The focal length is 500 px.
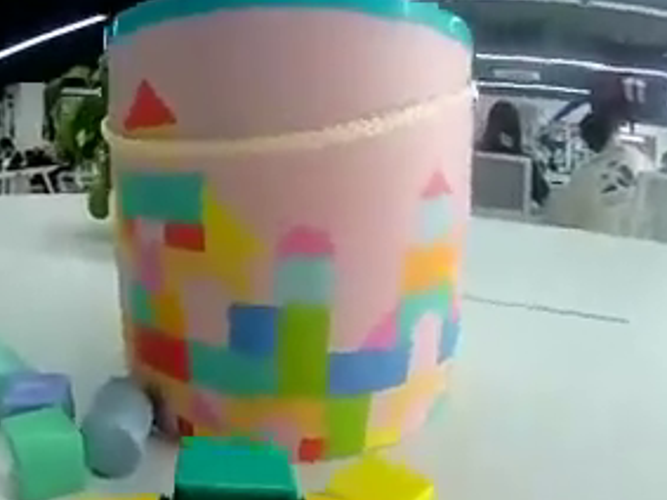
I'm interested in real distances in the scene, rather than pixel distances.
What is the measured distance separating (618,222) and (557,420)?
88.38 inches

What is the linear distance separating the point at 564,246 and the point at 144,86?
763 mm

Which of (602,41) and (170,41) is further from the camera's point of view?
(602,41)

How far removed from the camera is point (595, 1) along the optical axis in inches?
166.62

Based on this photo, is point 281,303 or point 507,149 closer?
point 281,303

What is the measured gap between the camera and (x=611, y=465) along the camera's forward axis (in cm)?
20.4

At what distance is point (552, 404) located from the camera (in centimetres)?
26.9

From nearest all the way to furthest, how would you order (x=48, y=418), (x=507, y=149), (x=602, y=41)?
(x=48, y=418)
(x=507, y=149)
(x=602, y=41)

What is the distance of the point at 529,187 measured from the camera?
2.513 meters

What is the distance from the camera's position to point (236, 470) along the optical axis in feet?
0.371

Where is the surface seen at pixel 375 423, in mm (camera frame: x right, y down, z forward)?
(22, 77, 216)

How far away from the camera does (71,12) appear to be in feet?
13.535

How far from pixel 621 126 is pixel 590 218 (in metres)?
1.051

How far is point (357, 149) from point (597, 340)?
303 millimetres

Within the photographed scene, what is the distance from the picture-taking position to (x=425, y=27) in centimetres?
18.9

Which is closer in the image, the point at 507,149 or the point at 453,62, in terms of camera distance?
the point at 453,62

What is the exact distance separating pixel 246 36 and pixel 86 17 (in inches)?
209.79

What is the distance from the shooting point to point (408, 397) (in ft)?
0.732

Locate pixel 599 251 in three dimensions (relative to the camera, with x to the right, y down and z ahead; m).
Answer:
(0.460, -0.004, 0.762)

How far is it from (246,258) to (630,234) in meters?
2.344

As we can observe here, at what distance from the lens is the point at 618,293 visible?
51.0cm

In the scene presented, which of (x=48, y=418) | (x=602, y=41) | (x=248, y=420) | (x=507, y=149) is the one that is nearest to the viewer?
(x=48, y=418)

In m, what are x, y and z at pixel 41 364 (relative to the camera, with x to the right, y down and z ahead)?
(-0.188, 0.075, 0.276)
